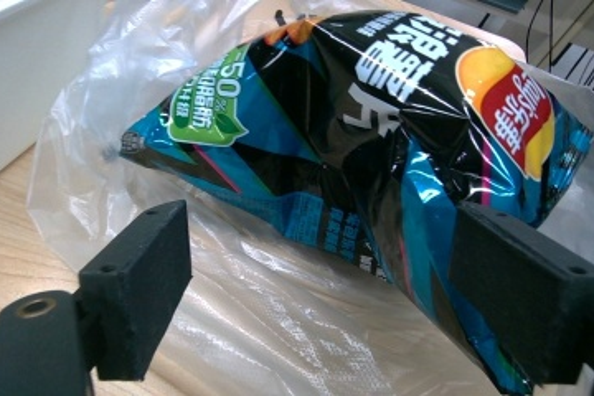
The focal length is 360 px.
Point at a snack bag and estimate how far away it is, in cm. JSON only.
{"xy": [365, 119], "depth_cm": 13.4}
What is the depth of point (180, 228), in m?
0.09
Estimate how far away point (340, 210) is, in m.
0.17
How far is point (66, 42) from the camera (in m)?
0.19
